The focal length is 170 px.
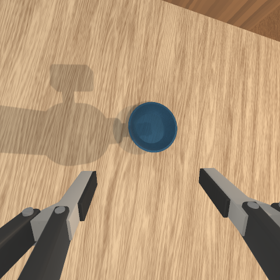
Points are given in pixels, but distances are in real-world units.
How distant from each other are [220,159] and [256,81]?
172 mm

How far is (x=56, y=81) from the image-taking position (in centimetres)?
24.9

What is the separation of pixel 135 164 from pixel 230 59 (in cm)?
26.4

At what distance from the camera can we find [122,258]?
24.4 centimetres

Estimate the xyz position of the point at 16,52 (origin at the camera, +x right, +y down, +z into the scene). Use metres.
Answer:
(-0.174, -0.123, 0.240)

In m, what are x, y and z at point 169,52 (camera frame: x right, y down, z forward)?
(0.050, -0.150, 0.301)

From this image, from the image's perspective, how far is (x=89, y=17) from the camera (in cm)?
27.2

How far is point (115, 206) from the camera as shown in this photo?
0.250 meters

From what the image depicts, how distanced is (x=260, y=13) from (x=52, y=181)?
2.654 ft

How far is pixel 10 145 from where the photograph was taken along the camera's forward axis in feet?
0.739

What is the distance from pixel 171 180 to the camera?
0.903 ft

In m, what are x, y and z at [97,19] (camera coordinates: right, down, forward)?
(-0.068, -0.192, 0.275)

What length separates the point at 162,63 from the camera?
29.5 centimetres

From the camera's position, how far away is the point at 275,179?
0.325 meters

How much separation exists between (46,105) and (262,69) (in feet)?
1.288

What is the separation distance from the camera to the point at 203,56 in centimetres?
31.7
